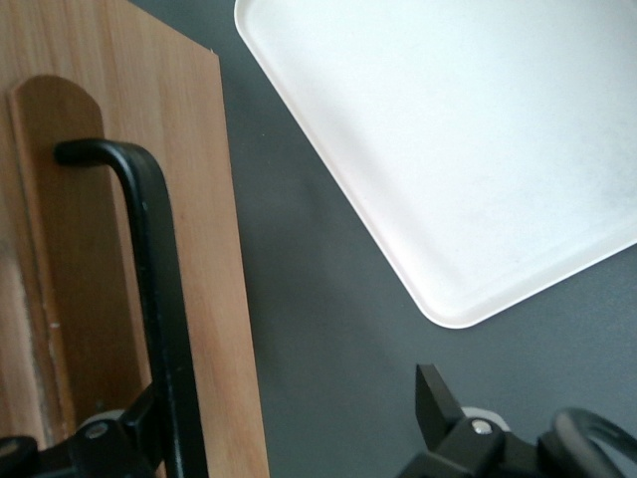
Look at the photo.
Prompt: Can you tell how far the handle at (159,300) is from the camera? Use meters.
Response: 0.108

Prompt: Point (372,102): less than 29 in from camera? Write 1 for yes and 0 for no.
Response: 1

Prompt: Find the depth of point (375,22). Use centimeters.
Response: 33.7

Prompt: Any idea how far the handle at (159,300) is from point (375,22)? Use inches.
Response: 12.8

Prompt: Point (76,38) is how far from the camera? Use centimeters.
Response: 13.4

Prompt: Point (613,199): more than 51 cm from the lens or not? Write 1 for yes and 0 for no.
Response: 0

